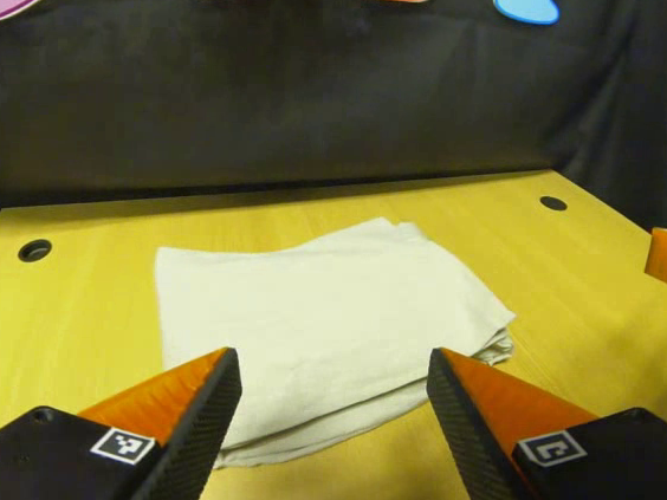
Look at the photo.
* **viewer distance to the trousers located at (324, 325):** 311 mm
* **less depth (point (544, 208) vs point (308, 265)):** Point (308, 265)
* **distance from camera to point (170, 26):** 303 mm
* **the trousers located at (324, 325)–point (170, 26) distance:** 369 mm
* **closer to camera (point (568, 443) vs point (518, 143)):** Point (568, 443)
